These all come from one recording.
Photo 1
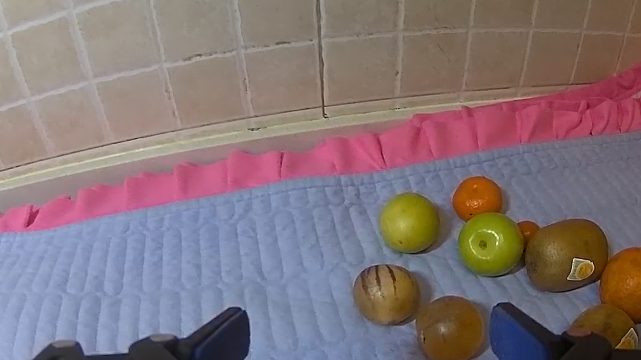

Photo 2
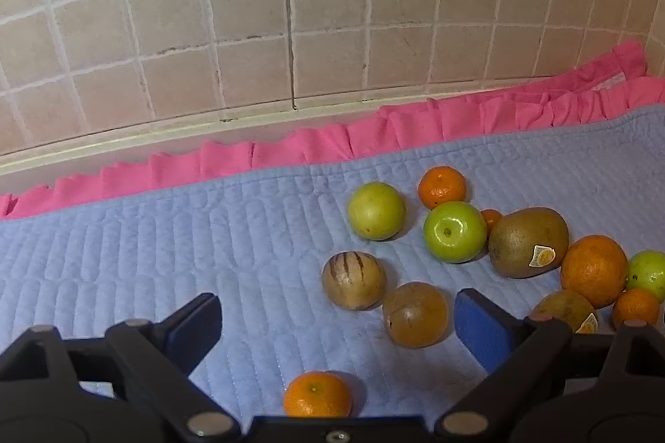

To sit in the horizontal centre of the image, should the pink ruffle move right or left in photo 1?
left
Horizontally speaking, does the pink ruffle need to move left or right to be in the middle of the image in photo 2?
left
